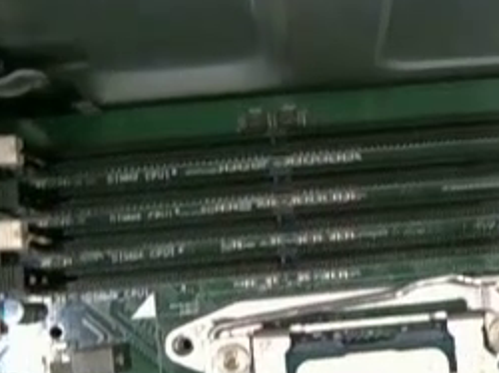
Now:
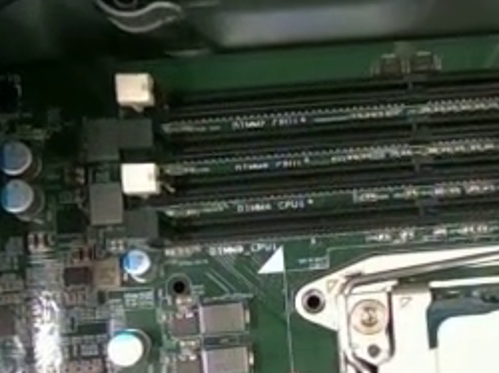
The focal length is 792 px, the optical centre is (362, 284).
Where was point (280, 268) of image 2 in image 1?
[152, 313]
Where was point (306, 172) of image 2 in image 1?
[176, 223]
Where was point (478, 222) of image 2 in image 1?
[339, 268]
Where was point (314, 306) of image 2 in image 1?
[184, 349]
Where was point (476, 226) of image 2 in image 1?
[337, 272]
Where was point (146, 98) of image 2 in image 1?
[14, 160]
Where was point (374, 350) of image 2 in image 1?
out of view
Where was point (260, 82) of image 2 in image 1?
[133, 138]
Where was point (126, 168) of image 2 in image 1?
out of view
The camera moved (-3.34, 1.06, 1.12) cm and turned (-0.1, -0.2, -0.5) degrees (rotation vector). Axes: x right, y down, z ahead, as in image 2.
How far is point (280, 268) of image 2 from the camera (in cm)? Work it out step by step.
In image 1: (152, 313)
Lens distortion: small
With the camera's turn undone = (152, 313) rotated by (0.1, 0.2, 0.5) degrees = (155, 310)
Disparity in x = 155 - 280 = -125 px
Pixels from centre = 155 - 362 = -207 px
Depth = (focal length × move right - pixels from centre × move ahead) / disparity = (792 × (-3.34) - (-207) × 1.12) / (-125) = (-2645.28 - (-231.84)) / (-125) = -2413.44 / (-125) = 19.3 cm
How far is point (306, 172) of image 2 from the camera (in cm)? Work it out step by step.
In image 1: (176, 223)
Lens distortion: small
With the camera's turn undone = (176, 223) rotated by (0.1, 0.2, 0.5) degrees = (179, 220)
Disparity in x = 179 - 306 = -127 px
Pixels from centre = 179 - 362 = -183 px
Depth = (focal length × move right - pixels from centre × move ahead) / disparity = (792 × (-3.34) - (-183) × 1.12) / (-127) = (-2645.28 - (-204.96)) / (-127) = -2440.32 / (-127) = 19.2 cm
